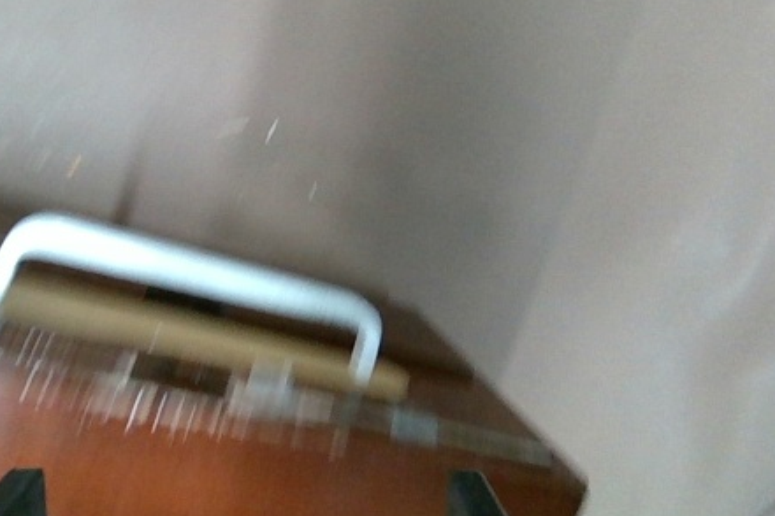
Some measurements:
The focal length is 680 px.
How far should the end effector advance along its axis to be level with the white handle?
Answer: 0.111 m or so.
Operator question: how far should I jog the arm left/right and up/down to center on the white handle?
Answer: Adjust 0.083 m to the left and 0.049 m up.
